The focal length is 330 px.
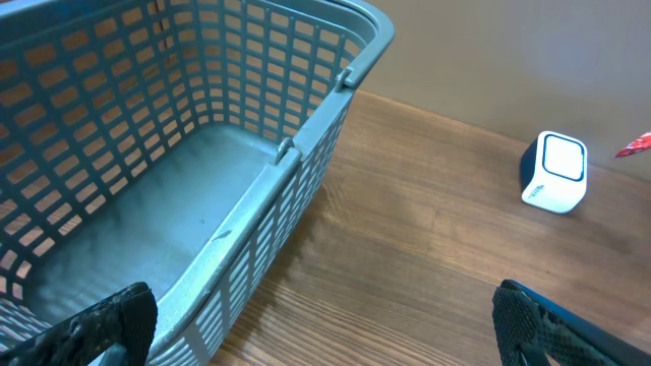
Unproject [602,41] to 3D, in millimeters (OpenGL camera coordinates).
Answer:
(464, 239, -548)

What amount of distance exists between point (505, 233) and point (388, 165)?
0.746 ft

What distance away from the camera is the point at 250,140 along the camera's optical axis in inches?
22.16

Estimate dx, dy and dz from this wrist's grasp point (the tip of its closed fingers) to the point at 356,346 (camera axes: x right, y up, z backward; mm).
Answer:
(38, -165, -306)

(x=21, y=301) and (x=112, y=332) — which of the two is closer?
(x=112, y=332)

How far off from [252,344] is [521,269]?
0.408 metres

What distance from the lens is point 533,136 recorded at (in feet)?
2.314

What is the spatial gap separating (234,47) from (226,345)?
0.395 meters

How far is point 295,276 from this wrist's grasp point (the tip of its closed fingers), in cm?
36.7

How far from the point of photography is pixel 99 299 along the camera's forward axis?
377mm

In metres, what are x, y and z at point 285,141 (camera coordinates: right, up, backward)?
(-0.025, 0.025, -0.201)

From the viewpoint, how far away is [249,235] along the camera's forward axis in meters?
0.168

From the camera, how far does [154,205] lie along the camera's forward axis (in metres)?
0.462

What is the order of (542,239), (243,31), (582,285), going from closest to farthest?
(243,31)
(582,285)
(542,239)

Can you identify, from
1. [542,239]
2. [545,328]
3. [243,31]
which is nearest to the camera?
[545,328]

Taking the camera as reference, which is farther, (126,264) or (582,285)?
(582,285)

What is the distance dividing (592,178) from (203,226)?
0.751 metres

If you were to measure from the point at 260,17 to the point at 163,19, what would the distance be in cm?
12.3

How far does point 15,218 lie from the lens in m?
0.337

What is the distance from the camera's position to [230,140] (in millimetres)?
558

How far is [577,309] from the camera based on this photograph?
471 millimetres

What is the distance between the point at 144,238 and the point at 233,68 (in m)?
0.273

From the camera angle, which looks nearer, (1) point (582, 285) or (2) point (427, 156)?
(1) point (582, 285)

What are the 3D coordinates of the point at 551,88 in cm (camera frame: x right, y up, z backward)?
(43.3, 18.2, -62.6)

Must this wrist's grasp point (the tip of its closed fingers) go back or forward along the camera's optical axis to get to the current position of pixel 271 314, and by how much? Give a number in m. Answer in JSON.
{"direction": "forward", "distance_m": 0.316}

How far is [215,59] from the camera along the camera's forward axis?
49.1 centimetres

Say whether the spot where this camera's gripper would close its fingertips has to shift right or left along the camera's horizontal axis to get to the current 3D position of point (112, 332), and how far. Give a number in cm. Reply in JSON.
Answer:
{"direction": "left", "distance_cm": 4.9}
